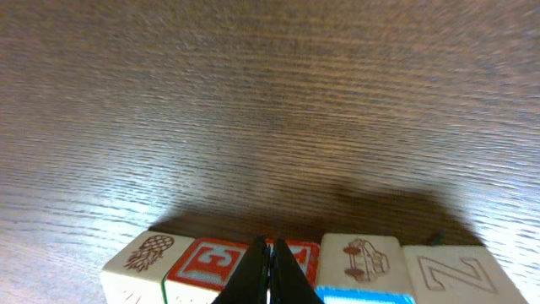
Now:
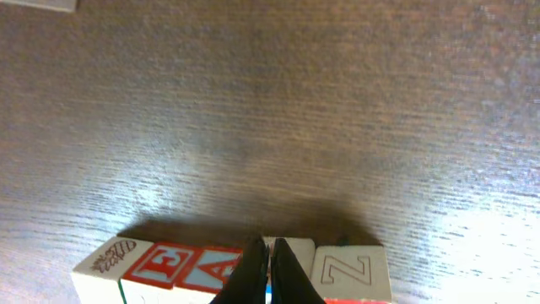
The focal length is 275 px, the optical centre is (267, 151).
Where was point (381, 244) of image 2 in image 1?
[484, 244]
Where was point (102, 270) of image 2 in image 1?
[139, 269]
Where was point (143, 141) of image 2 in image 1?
[194, 117]
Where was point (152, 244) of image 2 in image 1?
[193, 240]
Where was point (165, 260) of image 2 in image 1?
[214, 259]
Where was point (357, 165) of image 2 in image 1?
[467, 148]
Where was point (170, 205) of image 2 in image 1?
[220, 195]
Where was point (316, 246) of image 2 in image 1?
[401, 245]
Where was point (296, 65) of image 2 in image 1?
[407, 24]
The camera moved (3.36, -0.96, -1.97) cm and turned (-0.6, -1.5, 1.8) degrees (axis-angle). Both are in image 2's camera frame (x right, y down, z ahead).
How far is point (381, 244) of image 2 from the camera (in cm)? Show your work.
Same point in image 1: (484, 244)
Lens distortion: small
With the camera's turn undone = (484, 244) rotated by (0.6, 1.5, -1.8) degrees = (498, 236)
Disparity in x = 498 − 381 = 117 px
Pixels from centre = 498 − 267 = 231 px
Depth = (focal length × move right − pixels from centre × move ahead) ÷ disparity = (275 × 3.36 − 231 × (-1.97)) ÷ 117 = (924 − (-455.07)) ÷ 117 = 1379.07 ÷ 117 = 11.8 cm
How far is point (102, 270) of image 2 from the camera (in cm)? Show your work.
Same point in image 1: (139, 269)
Lens distortion: small
With the camera's turn undone = (139, 269) rotated by (0.6, 1.5, -1.8) degrees = (152, 268)
Disparity in x = 152 − 102 = 50 px
Pixels from centre = 152 − 267 = -115 px
Depth = (focal length × move right − pixels from centre × move ahead) ÷ disparity = (275 × 3.36 − (-115) × (-1.97)) ÷ 50 = (924 − 226.55) ÷ 50 = 697.45 ÷ 50 = 13.9 cm
